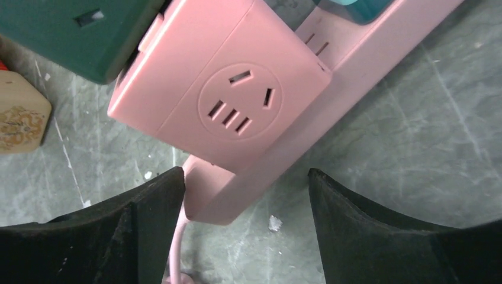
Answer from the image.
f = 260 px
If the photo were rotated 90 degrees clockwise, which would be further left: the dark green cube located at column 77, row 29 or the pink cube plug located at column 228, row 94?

The pink cube plug.

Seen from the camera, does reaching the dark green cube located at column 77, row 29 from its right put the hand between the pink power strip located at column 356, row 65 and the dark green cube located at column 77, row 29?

Yes.

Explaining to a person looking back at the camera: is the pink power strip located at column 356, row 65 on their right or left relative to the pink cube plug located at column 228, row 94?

Left.

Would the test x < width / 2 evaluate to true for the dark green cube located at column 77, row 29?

Yes.

